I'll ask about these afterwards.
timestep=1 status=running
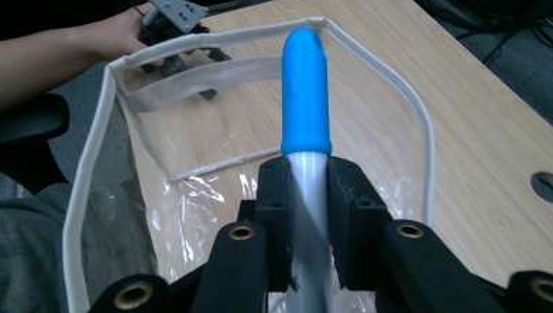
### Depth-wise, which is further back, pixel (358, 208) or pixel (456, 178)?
pixel (456, 178)

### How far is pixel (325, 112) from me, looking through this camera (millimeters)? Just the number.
129

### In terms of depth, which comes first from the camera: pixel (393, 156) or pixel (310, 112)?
pixel (310, 112)

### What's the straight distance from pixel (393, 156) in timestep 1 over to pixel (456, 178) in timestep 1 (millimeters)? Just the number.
89

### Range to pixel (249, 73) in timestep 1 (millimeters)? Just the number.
324

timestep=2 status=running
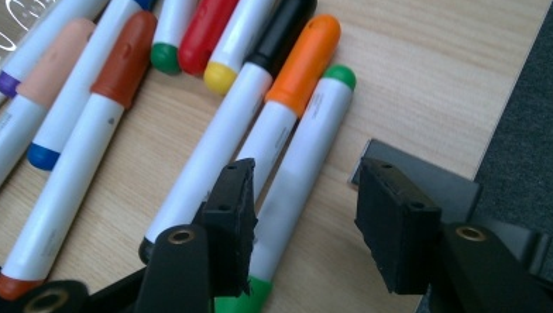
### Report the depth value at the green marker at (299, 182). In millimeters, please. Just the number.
118

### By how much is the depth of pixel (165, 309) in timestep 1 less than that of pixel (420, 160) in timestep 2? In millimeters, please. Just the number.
61

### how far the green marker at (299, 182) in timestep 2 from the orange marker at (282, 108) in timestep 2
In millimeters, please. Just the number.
31

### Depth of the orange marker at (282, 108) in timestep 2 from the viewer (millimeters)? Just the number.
124

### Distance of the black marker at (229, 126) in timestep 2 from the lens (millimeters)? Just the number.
125

